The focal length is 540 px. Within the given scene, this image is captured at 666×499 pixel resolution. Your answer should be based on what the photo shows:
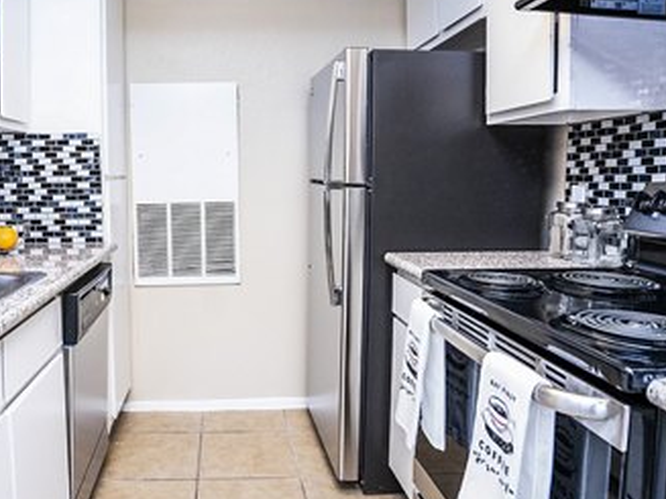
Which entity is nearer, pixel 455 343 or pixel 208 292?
pixel 455 343

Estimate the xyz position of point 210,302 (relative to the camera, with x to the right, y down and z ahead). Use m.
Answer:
(-0.65, 0.27, 2.77)

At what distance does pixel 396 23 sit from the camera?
2.82m

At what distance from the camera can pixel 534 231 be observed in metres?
2.17

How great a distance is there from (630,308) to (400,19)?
2.01 metres

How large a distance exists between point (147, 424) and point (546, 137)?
2185mm

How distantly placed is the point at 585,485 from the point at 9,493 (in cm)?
117

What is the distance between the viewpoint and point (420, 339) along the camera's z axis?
1530mm

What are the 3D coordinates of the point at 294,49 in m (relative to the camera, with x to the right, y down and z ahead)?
(-0.21, -1.02, 2.71)

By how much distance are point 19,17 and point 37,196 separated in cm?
73

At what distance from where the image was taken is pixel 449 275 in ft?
5.25

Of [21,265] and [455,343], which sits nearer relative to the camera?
[455,343]

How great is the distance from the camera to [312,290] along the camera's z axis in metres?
2.53

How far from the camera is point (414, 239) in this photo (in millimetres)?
2061

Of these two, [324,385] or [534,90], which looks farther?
[324,385]

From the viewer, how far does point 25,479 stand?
127cm

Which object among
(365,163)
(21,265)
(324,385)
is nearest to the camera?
(21,265)

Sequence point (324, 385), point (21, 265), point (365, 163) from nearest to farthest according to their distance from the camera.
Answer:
point (21, 265), point (365, 163), point (324, 385)

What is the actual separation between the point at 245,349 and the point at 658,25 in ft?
7.02

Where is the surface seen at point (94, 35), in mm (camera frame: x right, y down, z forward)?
(-988, -889, 2062)

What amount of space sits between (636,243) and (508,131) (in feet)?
1.97

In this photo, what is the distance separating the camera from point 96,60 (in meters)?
2.09

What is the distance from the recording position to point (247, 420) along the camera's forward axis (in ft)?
9.02
